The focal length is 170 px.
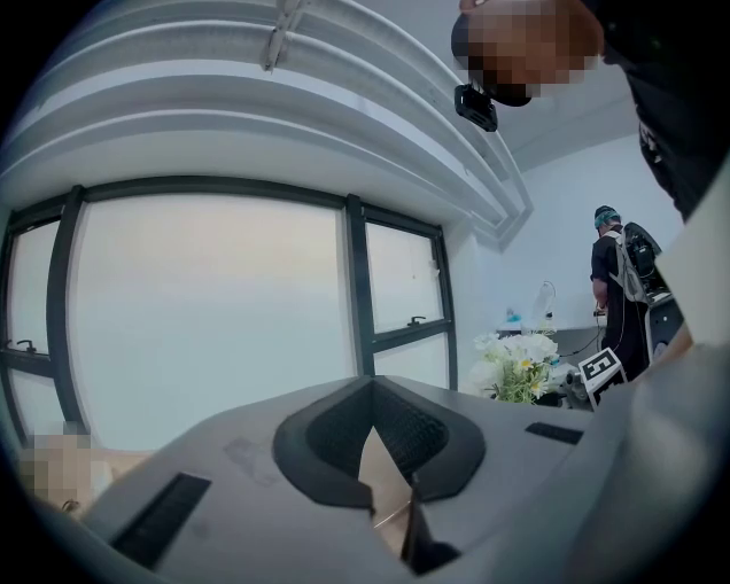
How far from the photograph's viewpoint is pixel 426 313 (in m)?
1.273

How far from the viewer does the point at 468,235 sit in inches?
49.06

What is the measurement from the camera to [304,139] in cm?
55.0

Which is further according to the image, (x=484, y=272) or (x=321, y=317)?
(x=484, y=272)

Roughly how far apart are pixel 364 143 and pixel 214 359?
1.247 meters

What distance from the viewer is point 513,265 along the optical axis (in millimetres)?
1637

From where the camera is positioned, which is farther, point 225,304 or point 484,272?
point 484,272

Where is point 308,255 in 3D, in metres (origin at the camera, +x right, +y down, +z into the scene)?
(-0.294, -0.190, 0.865)

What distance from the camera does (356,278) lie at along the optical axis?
91.3cm

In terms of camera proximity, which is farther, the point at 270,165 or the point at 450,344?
the point at 450,344

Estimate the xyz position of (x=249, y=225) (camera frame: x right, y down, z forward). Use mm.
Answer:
(-551, -318, 714)

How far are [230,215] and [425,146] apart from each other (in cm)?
110.9

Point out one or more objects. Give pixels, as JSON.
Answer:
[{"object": "person", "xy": [618, 286]}, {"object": "thin beige wall", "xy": [382, 487]}]

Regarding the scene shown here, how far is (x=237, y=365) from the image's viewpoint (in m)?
0.622

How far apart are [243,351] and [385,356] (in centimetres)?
73.4

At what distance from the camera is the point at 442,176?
41.52 inches

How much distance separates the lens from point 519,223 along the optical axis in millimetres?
1531

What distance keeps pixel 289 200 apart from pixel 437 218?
1.110 meters
